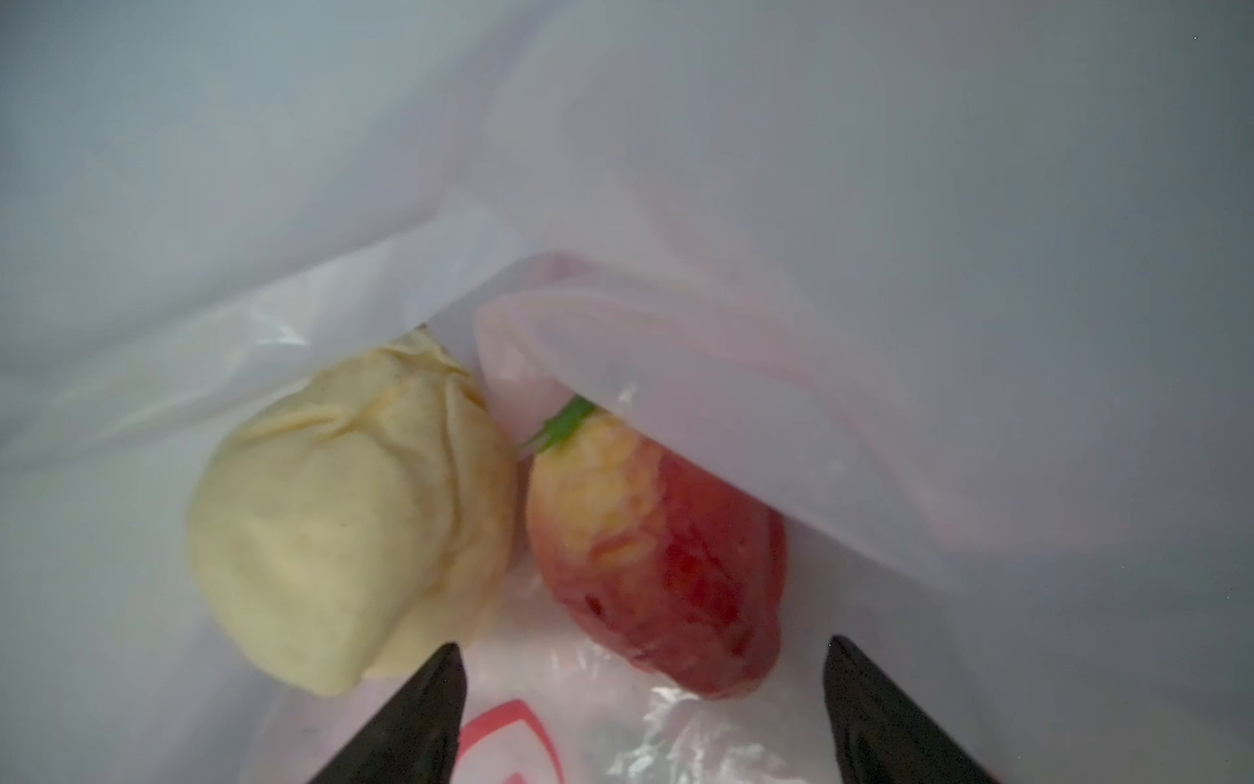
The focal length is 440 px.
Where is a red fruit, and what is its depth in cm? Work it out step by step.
Pixel: (665, 556)
Opposite edges: (528, 483), (780, 632)
Size in pixels = sqrt((780 - 528)^2 + (632 - 483)^2) = 293 px
Actual size: about 6.8 cm
Depth = focal length * actual size / size in pixels = 440 * 6.8 / 293 = 10.2 cm
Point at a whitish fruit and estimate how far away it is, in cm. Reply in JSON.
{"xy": [347, 530], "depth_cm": 9.7}
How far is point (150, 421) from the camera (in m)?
0.211
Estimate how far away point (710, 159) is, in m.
0.146
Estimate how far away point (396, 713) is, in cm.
7.3
